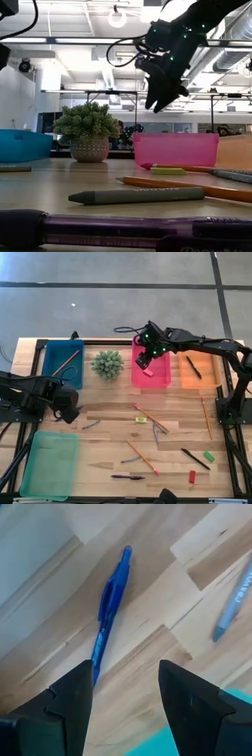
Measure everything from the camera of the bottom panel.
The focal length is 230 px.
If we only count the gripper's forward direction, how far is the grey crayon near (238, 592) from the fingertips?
The remaining forward travel before the fingers are even with the grey crayon near (238, 592) is 3.6 inches.
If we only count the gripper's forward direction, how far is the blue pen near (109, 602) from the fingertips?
The remaining forward travel before the fingers are even with the blue pen near (109, 602) is 3.2 inches.
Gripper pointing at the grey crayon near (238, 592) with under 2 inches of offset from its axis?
nope
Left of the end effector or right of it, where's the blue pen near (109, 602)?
In the photo, the blue pen near (109, 602) is found to the left of the gripper.
